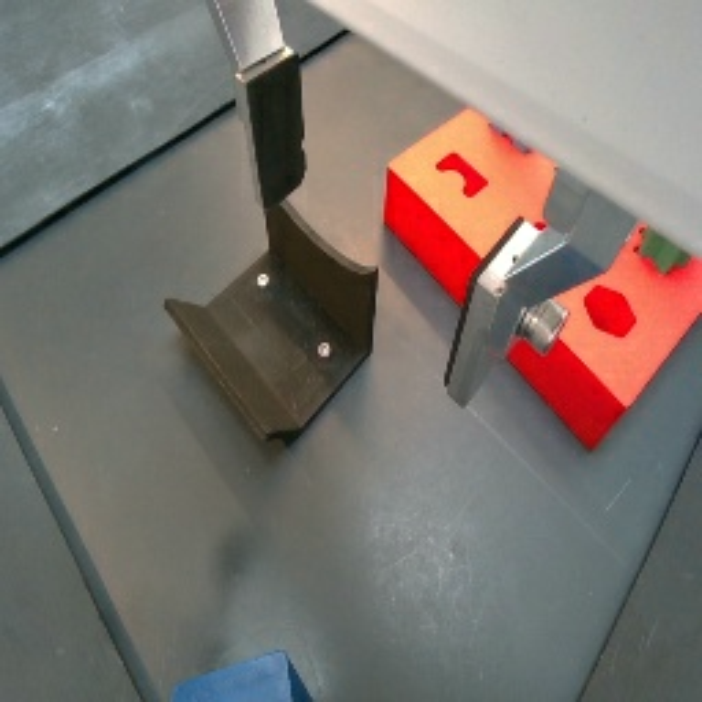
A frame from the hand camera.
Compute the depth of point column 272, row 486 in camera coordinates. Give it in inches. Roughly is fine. ~12 inches.
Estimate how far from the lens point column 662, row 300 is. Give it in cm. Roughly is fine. ~30 centimeters.
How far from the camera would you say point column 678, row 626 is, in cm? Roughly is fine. ~23 centimeters.
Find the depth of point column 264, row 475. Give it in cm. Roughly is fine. ~30 centimeters.
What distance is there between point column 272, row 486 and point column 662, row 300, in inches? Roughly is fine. ~12 inches.
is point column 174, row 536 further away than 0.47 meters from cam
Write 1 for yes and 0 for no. 0
